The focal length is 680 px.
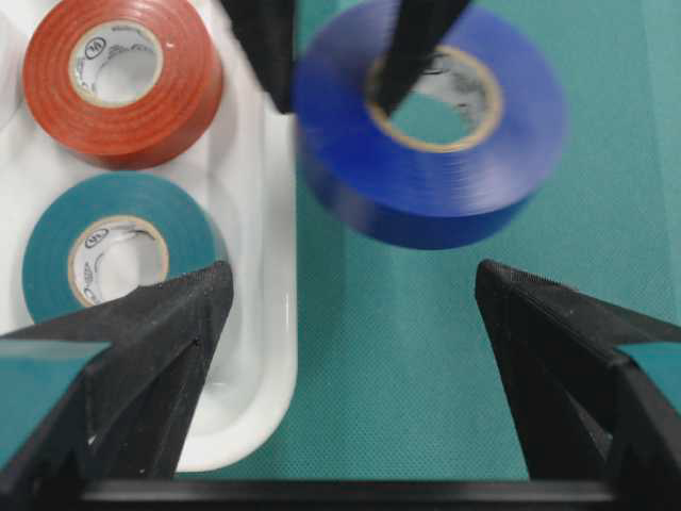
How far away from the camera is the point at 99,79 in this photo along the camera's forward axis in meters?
0.27

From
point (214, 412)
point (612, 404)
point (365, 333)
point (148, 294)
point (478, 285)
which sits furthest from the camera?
point (365, 333)

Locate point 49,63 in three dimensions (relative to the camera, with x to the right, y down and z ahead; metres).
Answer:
(-0.107, -0.072, 0.259)

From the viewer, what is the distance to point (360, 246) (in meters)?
0.26

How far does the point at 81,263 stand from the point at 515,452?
0.17 metres

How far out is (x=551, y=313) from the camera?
4.76 inches

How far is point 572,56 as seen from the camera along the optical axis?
266 millimetres

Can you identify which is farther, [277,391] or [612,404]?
[277,391]

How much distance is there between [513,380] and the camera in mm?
140

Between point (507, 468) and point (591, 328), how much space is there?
13.6 cm

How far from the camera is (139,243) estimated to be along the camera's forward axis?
0.26 metres

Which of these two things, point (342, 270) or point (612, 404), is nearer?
point (612, 404)

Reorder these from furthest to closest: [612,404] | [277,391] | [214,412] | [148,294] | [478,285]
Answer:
[214,412] → [277,391] → [478,285] → [148,294] → [612,404]

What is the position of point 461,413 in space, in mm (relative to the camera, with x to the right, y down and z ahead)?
(47, 58, 240)

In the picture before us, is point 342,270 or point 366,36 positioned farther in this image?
point 342,270

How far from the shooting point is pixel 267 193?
8.71 inches

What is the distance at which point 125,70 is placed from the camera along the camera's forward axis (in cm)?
27.7

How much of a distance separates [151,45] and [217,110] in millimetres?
35

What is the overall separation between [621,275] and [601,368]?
16.1 centimetres

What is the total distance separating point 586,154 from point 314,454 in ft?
0.49

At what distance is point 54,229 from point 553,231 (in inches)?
7.24

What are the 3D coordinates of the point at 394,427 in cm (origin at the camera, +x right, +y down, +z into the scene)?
(2.3, 6.3, 24.1)

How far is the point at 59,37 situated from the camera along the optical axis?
26.1 cm
